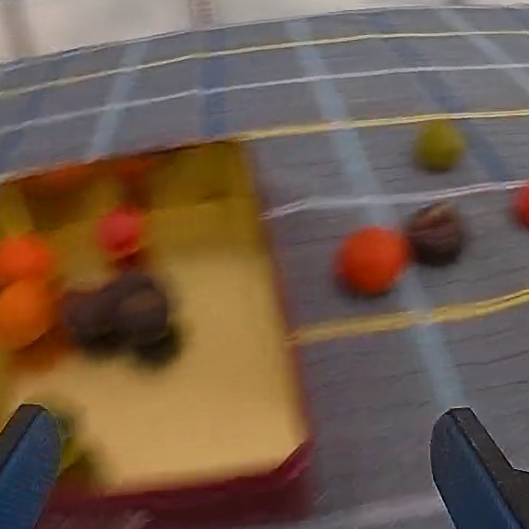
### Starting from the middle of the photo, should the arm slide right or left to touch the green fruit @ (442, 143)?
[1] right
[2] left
[1] right

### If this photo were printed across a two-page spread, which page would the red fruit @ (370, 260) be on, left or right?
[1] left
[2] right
[2] right

